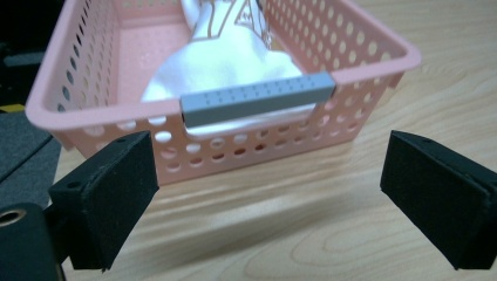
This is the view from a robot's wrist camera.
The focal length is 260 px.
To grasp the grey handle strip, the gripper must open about 14 mm.
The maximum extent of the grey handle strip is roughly 78 mm.
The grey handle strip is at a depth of 122 mm.
